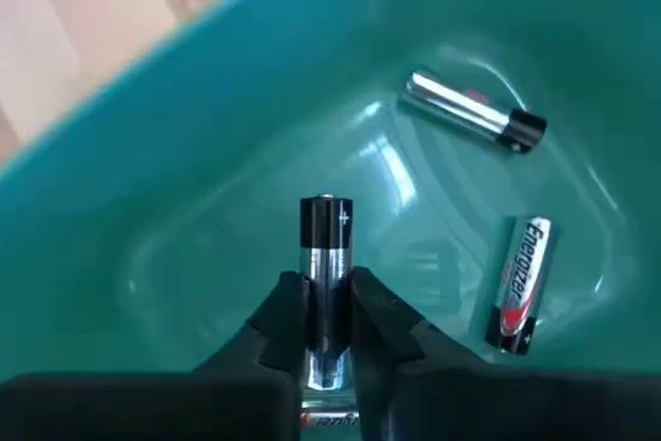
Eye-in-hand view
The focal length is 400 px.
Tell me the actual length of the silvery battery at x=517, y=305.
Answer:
5.0 centimetres.
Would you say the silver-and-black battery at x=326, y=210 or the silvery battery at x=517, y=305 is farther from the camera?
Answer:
The silvery battery.
